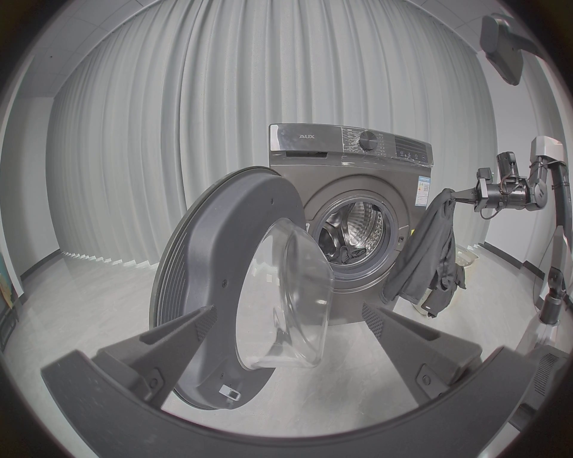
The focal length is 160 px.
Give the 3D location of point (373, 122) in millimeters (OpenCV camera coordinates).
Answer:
(620, -747, 878)

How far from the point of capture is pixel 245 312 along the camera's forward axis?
0.171m

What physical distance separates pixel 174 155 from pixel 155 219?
1.703 feet

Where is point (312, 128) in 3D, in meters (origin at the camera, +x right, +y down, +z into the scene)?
(0.078, -0.294, 0.406)

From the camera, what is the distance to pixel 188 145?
2.752 feet

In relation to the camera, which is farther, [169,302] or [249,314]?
[249,314]

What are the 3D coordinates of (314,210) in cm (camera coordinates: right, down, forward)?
(8.9, -5.8, 49.7)

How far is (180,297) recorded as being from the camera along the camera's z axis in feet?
0.371

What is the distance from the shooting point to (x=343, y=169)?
441mm

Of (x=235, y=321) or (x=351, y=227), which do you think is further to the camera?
(x=351, y=227)

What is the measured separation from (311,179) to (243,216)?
0.349 meters

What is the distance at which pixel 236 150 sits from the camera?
35.31 inches

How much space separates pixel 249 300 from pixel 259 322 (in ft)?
0.120

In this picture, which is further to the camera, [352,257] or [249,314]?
[352,257]

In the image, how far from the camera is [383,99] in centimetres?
77.3

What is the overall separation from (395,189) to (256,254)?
20.82 inches

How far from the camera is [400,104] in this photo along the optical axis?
79.3 centimetres

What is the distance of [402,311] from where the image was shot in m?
0.699

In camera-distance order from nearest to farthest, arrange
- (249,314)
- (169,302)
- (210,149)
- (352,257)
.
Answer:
(169,302)
(249,314)
(352,257)
(210,149)

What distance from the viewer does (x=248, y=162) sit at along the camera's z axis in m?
0.953

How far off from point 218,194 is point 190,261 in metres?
0.070

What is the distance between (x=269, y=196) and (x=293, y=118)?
0.894 metres

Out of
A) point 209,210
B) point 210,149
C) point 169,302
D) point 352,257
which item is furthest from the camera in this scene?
point 210,149
